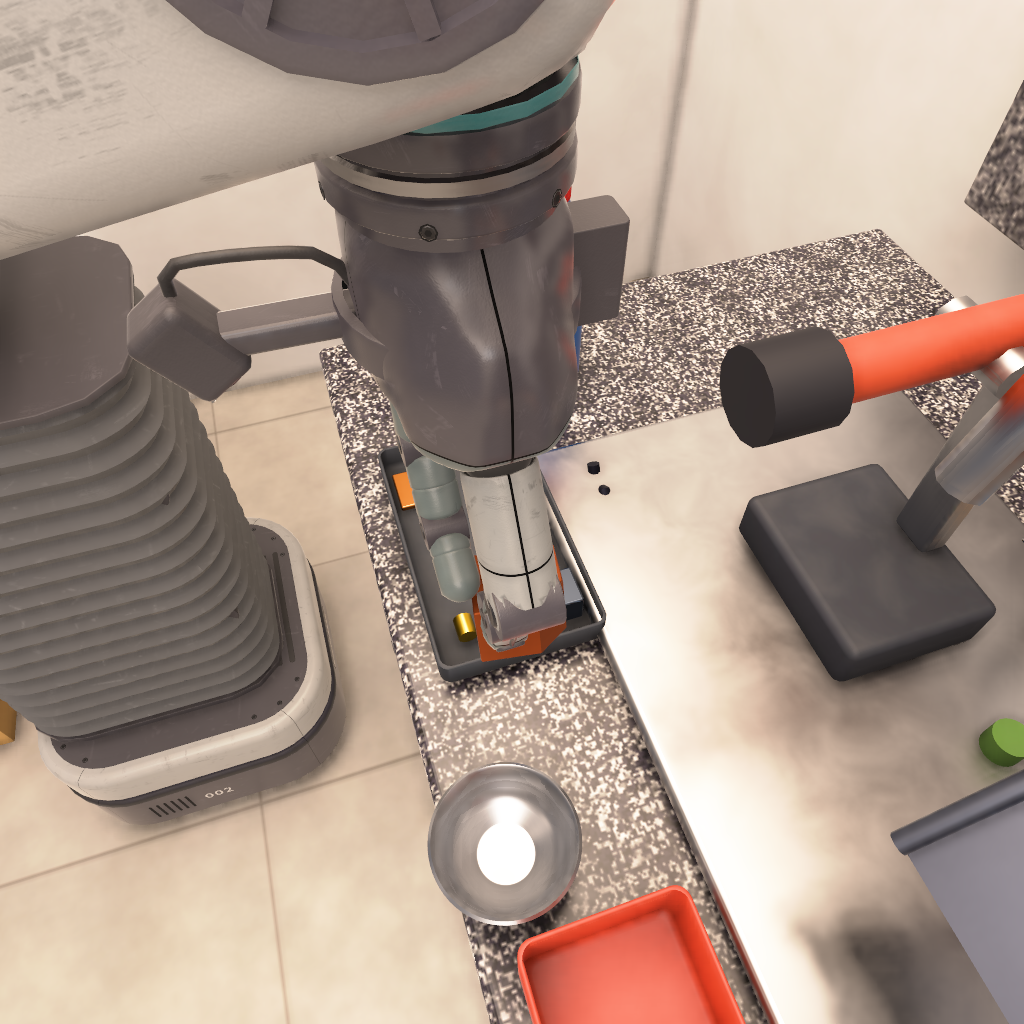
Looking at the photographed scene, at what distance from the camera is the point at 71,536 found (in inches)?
35.70

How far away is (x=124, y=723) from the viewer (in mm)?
1250

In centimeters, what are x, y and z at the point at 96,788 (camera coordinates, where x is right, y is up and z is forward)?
(-66.2, -44.0, 122.0)

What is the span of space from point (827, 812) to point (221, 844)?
1.208 metres

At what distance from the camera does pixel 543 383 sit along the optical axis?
0.179 metres

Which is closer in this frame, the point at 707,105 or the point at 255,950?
the point at 255,950

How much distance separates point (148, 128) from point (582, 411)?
72.6 centimetres

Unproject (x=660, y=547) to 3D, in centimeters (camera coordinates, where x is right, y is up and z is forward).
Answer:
(12.9, -3.1, 66.5)

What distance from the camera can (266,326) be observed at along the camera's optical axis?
19.3cm

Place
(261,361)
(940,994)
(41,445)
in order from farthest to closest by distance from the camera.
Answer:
1. (261,361)
2. (41,445)
3. (940,994)

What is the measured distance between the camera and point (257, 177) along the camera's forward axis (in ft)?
0.279

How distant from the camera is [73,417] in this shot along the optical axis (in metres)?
0.775

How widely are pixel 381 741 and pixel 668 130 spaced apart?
63.20 inches

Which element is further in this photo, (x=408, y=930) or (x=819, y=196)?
(x=819, y=196)

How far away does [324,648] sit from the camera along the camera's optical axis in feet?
4.587

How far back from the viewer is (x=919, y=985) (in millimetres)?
467

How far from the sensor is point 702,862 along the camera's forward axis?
0.513 metres

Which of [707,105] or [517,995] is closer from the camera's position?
[517,995]

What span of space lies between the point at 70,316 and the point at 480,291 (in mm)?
845

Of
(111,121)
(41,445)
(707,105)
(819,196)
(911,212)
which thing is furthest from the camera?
(707,105)

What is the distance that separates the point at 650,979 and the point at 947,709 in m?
0.294

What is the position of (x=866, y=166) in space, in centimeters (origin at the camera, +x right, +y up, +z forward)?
(61.4, 59.8, 132.6)

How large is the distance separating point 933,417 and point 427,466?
686 mm
